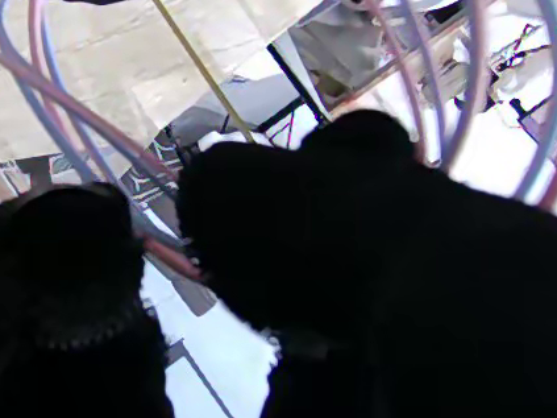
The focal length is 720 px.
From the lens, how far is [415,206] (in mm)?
77

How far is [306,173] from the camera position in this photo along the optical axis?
0.281ft

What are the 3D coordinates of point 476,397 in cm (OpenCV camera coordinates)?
(1.5, 1.5, 6.6)

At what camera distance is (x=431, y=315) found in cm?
7.0

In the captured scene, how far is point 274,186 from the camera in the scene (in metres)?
0.086

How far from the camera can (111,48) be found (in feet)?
2.187

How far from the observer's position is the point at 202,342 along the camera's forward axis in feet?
3.624

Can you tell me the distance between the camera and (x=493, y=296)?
68 mm

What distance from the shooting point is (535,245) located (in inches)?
2.75

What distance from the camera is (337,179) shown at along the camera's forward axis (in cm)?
8.3
